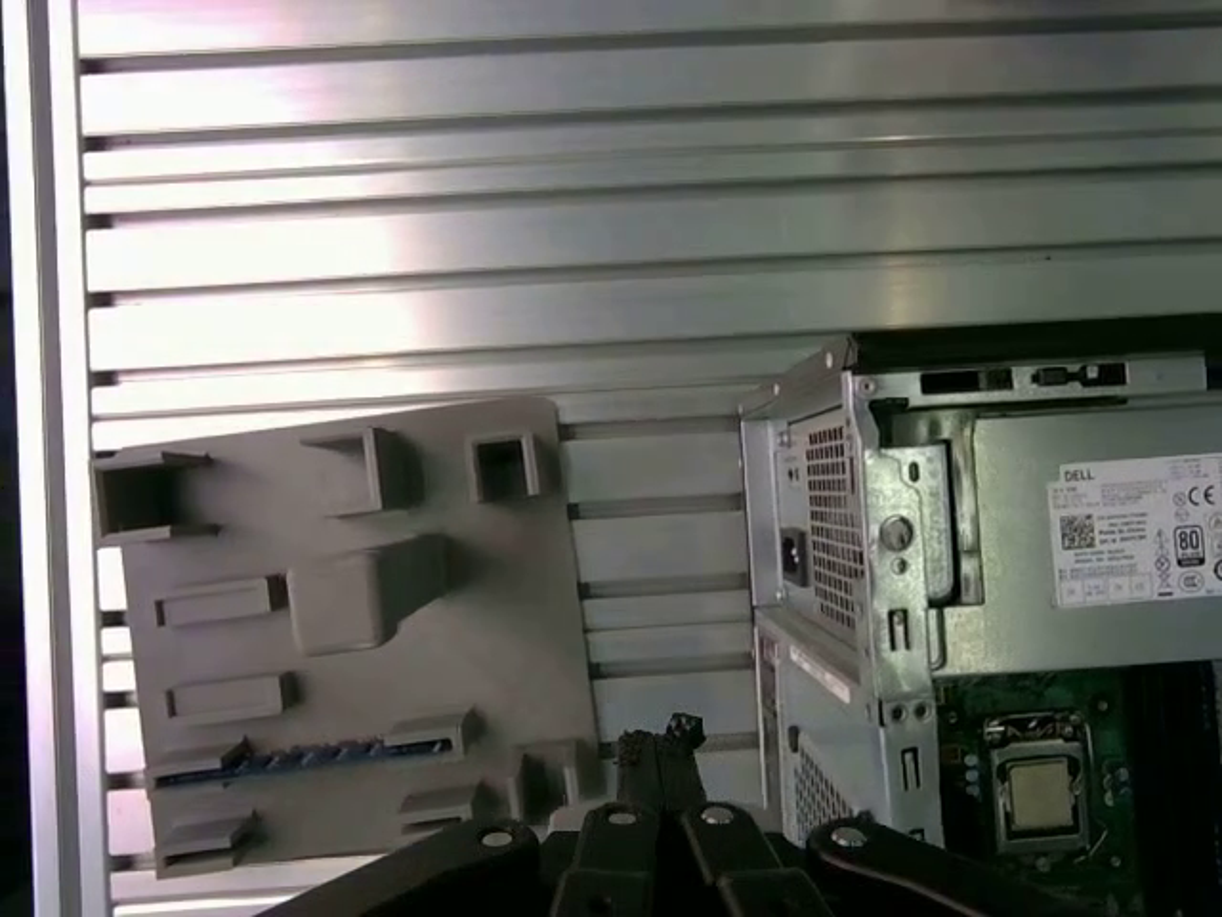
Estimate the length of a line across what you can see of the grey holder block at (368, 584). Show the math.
Real size ≈ 2.9 cm
Opposite edges: (361, 551), (381, 642)
Size in the image = √((381 − 361)² + (642 − 551)²) = 93 px
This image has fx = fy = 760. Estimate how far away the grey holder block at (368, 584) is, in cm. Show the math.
Distance = focal length × real size ÷ size in the image = 760 × 2.9 ÷ 93 = 23.7 cm
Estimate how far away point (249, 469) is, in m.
0.37
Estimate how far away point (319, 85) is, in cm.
38.2
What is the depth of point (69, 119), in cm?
38.0
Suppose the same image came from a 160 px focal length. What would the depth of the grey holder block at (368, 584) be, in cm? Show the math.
Distance = focal length × real size ÷ size in the image = 160 × 2.9 ÷ 93 = 5.0 cm
